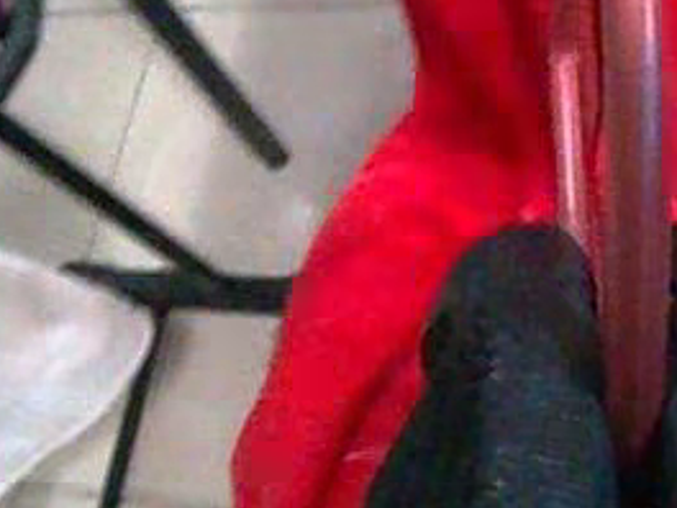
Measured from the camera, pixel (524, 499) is 0.06 m away.
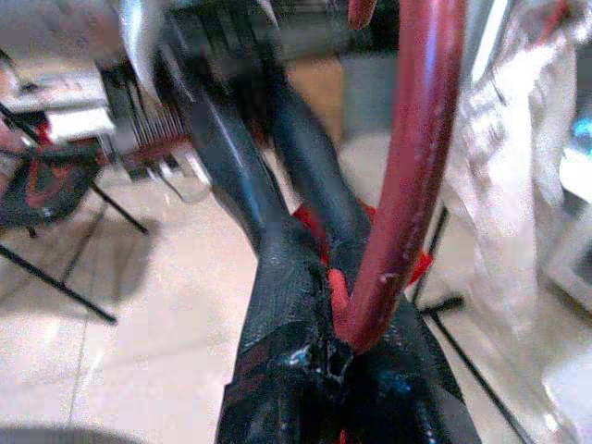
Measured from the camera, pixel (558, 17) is 0.56 m away.
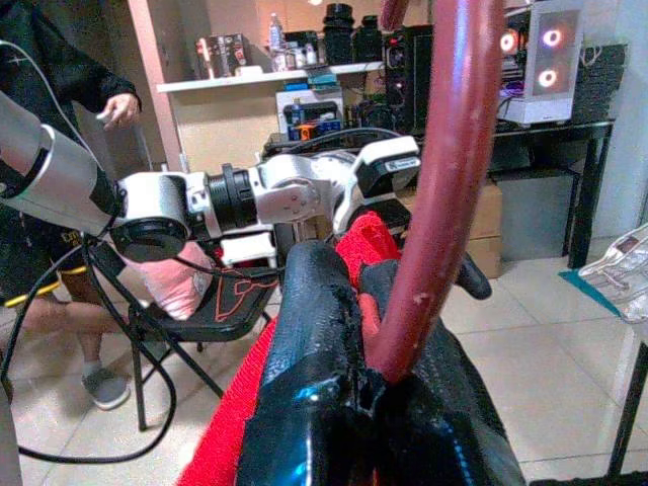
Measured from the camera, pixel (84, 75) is 1.01 m away.
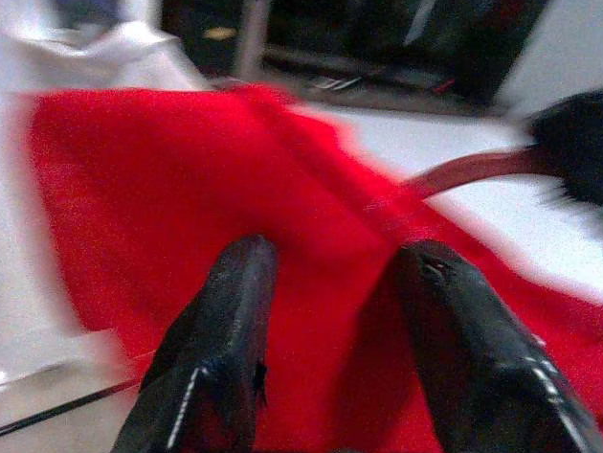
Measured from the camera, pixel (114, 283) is 0.11 m away.
